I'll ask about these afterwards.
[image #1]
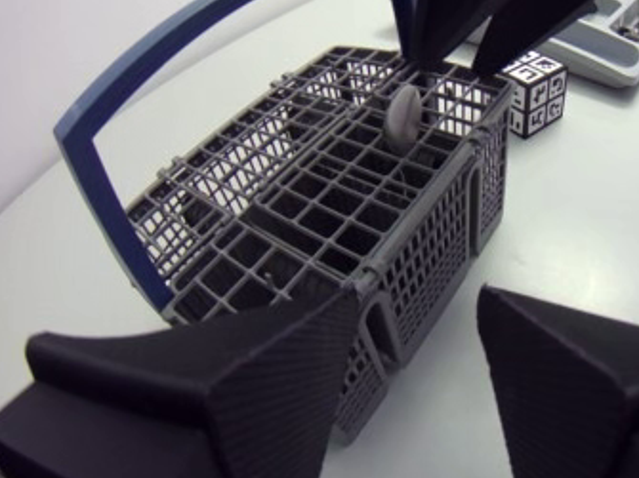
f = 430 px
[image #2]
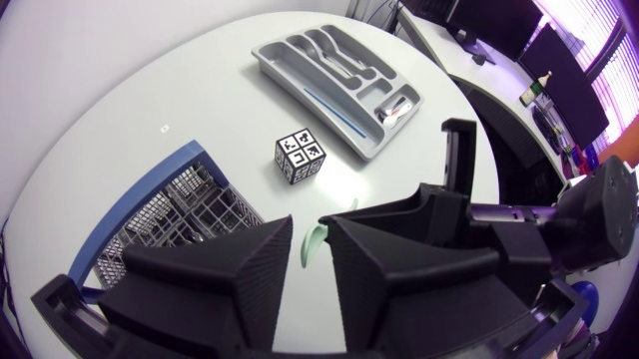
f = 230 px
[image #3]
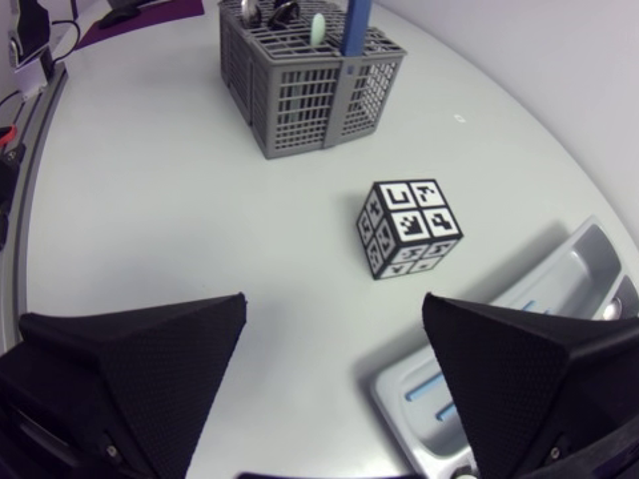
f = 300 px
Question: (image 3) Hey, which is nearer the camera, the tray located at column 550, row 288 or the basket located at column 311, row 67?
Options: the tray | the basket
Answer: the basket

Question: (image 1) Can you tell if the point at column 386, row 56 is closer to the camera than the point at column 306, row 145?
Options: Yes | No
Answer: No

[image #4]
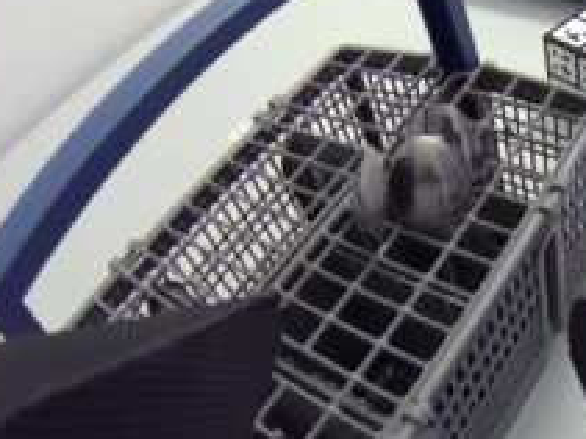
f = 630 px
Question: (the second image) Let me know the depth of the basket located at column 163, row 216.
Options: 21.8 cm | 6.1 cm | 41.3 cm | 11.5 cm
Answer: 21.8 cm

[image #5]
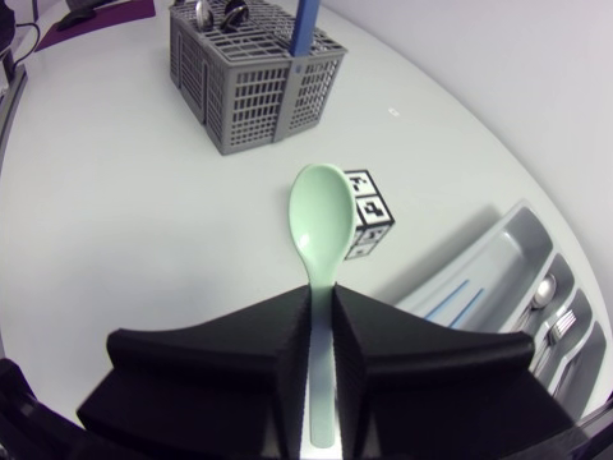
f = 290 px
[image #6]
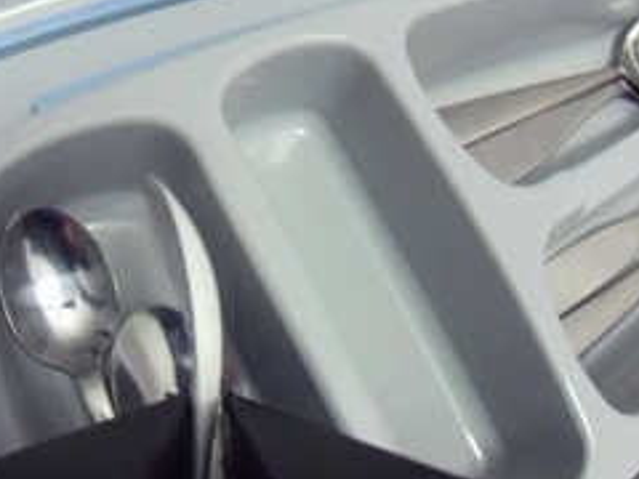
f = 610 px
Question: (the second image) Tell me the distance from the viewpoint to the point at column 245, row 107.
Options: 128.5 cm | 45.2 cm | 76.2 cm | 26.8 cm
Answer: 45.2 cm

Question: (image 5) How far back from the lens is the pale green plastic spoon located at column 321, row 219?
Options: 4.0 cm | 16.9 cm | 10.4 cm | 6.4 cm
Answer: 10.4 cm

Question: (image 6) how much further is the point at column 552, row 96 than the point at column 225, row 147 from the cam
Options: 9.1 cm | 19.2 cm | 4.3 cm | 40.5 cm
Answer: 9.1 cm

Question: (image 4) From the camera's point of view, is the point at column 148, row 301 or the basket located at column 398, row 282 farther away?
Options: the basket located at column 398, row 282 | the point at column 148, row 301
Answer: the point at column 148, row 301

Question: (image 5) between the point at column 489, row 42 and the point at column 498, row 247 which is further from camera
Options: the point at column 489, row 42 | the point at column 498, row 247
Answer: the point at column 489, row 42

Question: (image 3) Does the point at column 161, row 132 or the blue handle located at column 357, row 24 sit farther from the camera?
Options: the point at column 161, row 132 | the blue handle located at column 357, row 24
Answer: the point at column 161, row 132

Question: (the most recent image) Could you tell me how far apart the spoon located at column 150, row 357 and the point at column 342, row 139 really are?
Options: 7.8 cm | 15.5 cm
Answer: 7.8 cm

